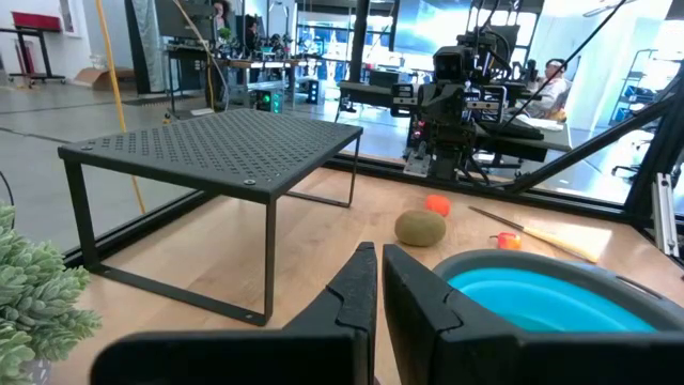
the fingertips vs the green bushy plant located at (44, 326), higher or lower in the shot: higher
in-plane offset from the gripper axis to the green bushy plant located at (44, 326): left by 0.178m and down by 0.079m
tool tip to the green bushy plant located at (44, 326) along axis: 0.058m
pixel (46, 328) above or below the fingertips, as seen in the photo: below
